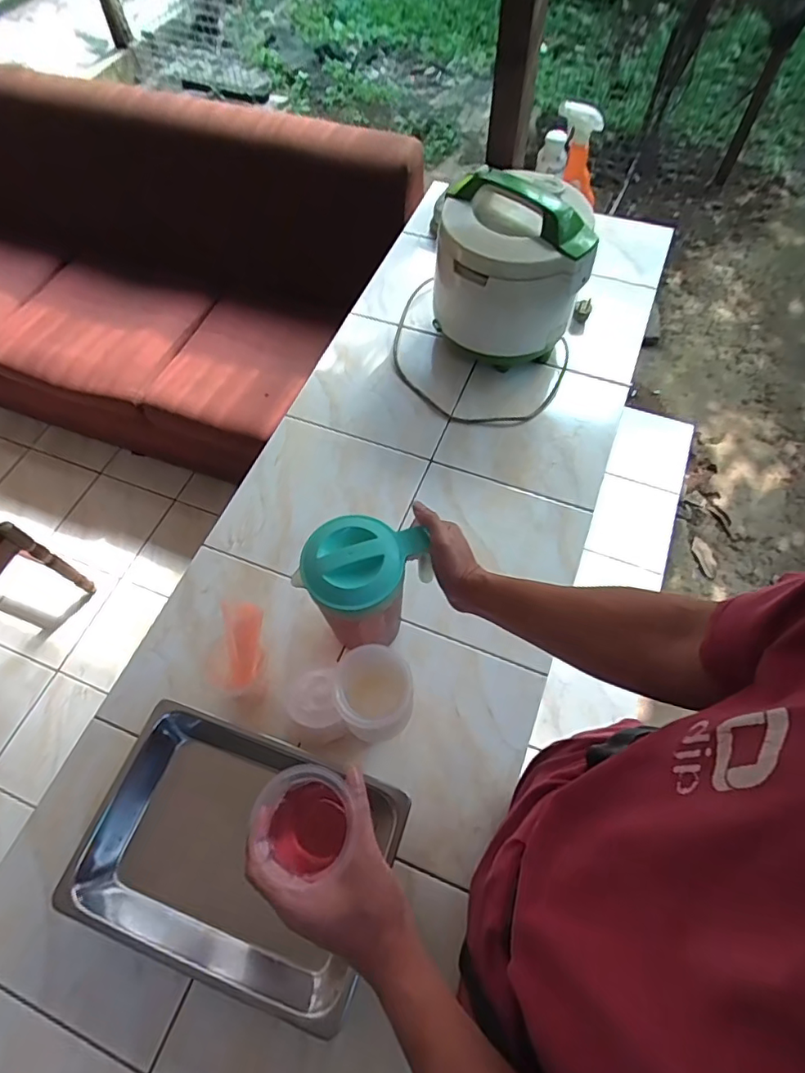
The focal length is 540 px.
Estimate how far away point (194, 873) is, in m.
0.64
